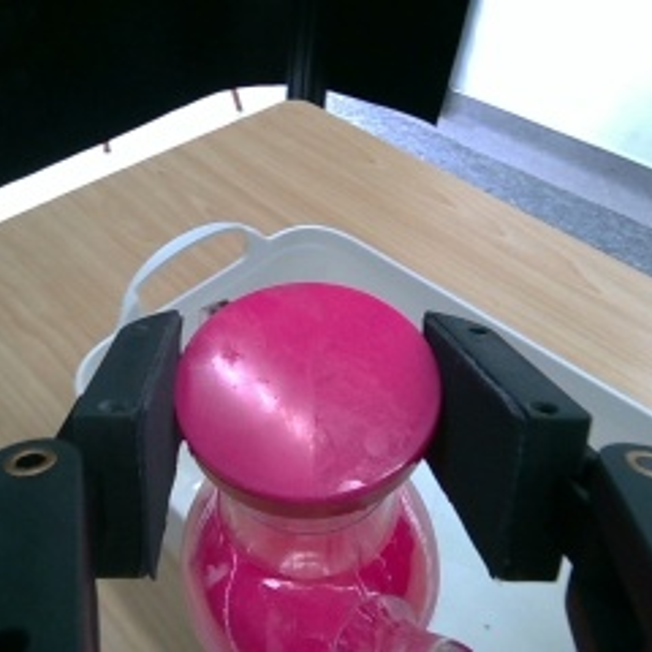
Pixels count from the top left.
Q1. How wide is the smooth pink cap where the fingers would close on it (cm)?
A1. about 3.6 cm

